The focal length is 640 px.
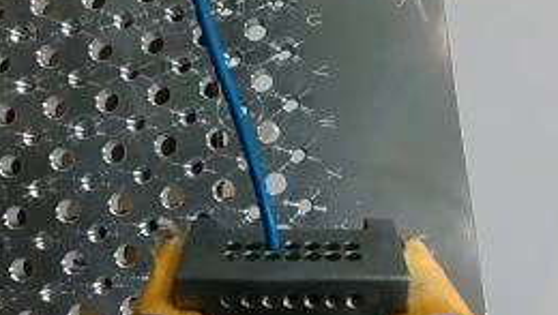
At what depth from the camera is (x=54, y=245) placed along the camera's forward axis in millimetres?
248

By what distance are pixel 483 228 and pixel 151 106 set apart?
137 mm

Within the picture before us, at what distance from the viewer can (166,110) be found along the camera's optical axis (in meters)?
0.251

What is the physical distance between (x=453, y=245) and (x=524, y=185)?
36 millimetres

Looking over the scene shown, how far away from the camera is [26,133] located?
252 millimetres

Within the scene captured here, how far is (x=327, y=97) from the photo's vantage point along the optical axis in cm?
24.9

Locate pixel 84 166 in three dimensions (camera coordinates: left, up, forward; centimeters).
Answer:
(7.5, -0.3, 25.0)

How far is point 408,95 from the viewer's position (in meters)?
0.249

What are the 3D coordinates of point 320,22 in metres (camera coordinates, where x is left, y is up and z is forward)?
(-0.016, 0.052, 0.251)

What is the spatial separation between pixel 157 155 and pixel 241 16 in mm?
63

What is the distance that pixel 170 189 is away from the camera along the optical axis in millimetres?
248

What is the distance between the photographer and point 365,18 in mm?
251

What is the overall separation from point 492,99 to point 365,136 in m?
0.051

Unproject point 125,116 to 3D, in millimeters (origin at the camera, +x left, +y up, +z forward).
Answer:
(59, 16, 251)

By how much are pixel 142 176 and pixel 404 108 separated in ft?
0.342

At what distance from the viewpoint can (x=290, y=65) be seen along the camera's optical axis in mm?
250

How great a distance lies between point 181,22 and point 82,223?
0.087m

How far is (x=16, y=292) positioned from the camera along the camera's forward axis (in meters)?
0.248
